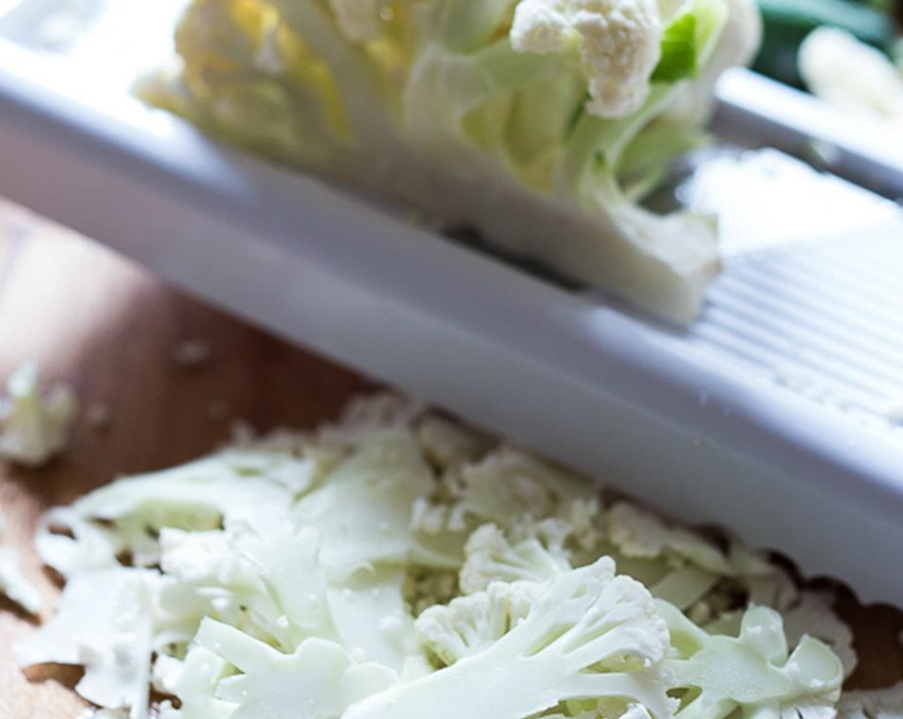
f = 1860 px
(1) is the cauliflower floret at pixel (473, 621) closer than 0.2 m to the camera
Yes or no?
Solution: no
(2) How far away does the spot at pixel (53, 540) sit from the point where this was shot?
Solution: Roughly 40.0 cm.
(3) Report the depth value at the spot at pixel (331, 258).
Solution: Depth: 39.5 cm.
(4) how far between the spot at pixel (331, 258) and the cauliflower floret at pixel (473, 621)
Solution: That's roughly 8.7 cm.
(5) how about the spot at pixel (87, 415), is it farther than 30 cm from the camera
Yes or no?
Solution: yes
